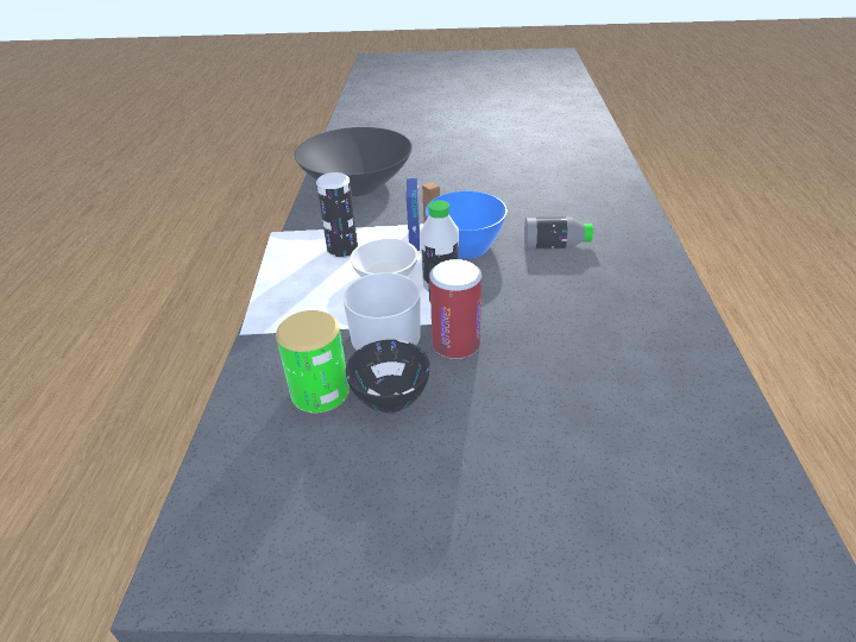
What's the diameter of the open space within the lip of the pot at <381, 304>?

0.10m

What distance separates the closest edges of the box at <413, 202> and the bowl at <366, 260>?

0.03m

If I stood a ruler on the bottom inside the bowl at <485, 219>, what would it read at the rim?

0.06m

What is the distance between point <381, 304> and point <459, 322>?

0.16m

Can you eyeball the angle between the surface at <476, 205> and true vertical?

18°

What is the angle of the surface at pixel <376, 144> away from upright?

40°

